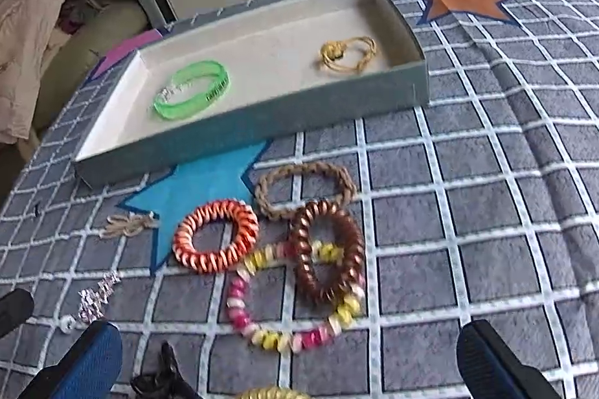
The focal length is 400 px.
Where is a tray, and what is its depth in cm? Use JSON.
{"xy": [267, 45], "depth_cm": 39.1}
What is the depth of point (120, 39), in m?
1.009
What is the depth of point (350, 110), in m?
0.269
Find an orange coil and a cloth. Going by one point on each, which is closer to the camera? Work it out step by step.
Orange coil: at (225, 209), depth ≈ 24.6 cm
Cloth: at (574, 192), depth ≈ 18.2 cm
Comparison: 18.2 < 24.6
Answer: cloth
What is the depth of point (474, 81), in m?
0.266
